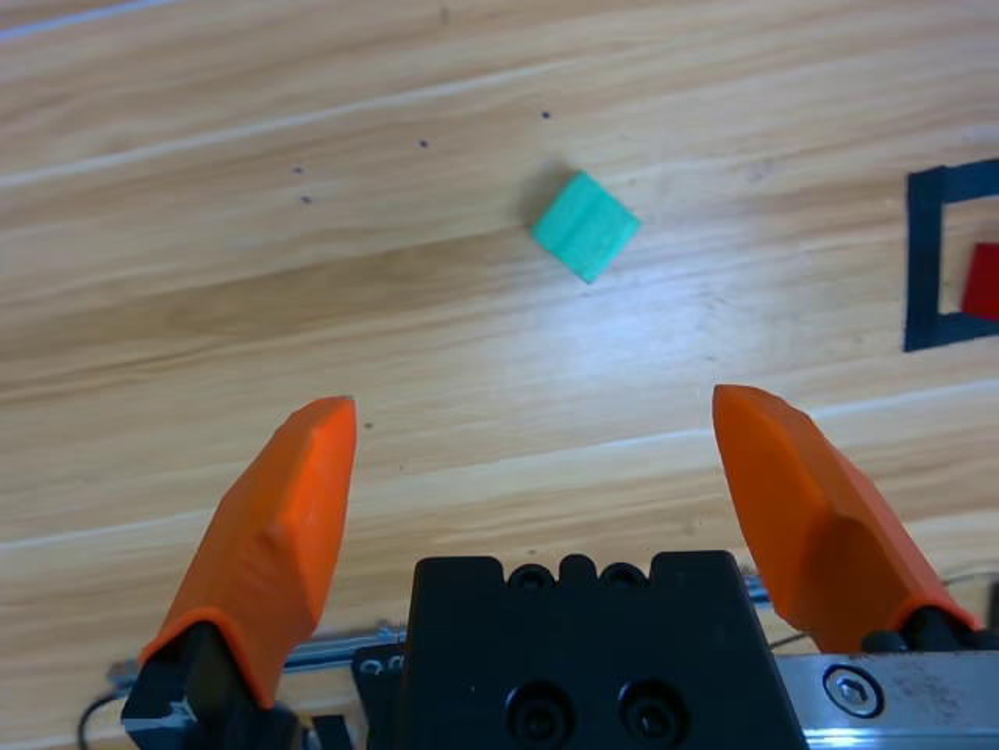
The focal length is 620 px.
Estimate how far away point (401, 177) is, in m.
0.334
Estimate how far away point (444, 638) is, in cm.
6.9
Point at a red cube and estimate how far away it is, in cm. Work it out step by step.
Location: (984, 282)
Edges: (979, 244), (979, 317)
Span in the image = 317 − 244 = 73 px
Physical span ≈ 4.1 cm
Distance from the camera = focal length × physical span / span in the image = 620 × 4.1 / 73 = 34.8 cm
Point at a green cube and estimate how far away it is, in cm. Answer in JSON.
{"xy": [584, 225], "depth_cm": 30.2}
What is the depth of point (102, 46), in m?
0.315
